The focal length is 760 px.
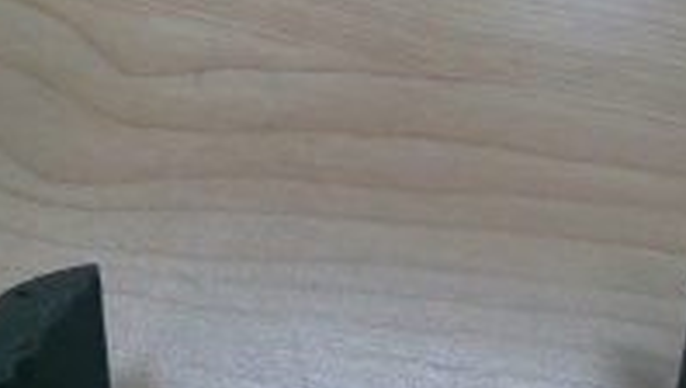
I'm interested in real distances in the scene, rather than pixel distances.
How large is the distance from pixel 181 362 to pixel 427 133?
5.6cm

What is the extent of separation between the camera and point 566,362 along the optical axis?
0.356 ft

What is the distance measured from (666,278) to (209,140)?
0.08 metres

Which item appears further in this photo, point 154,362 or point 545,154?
point 545,154

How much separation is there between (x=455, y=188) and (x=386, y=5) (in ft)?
0.14

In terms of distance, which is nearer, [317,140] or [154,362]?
[154,362]

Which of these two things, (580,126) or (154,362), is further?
(580,126)

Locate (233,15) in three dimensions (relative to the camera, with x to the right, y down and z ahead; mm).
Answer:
(-21, -33, 146)

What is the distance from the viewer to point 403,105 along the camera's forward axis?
134mm

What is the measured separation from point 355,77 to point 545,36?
0.04 meters

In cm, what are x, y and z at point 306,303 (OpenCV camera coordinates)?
(-0.5, 1.7, 11.3)

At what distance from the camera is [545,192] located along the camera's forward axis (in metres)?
0.12

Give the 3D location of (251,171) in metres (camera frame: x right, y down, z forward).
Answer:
(-0.015, -0.004, 0.126)

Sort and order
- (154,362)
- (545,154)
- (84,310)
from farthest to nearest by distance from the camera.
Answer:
1. (545,154)
2. (154,362)
3. (84,310)

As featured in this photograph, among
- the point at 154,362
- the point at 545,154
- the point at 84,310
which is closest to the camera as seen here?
the point at 84,310

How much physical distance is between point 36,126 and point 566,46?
0.10m

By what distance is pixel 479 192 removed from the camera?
12.4cm

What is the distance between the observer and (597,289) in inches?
4.53

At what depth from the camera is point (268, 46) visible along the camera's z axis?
14.1 centimetres

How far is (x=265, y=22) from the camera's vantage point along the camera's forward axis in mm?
145

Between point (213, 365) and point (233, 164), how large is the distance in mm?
36

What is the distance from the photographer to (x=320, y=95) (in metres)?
0.14

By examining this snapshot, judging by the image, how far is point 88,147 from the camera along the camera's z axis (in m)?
0.13
